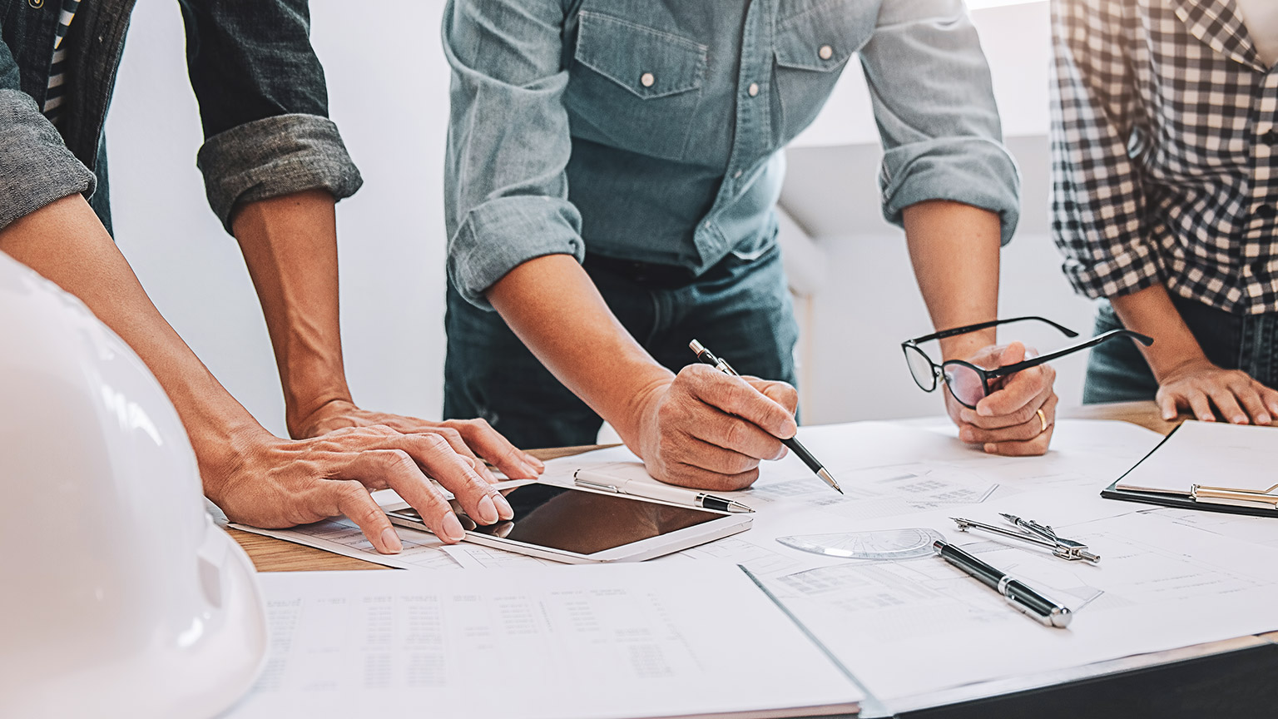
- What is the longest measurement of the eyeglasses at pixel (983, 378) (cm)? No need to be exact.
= 17
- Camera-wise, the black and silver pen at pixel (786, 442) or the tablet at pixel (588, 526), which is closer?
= tablet
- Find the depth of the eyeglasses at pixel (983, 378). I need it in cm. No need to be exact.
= 87
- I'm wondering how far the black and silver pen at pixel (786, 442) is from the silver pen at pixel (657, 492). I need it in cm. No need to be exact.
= 8
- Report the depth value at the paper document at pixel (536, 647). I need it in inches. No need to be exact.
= 20
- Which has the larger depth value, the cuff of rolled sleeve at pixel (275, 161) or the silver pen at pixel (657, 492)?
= cuff of rolled sleeve
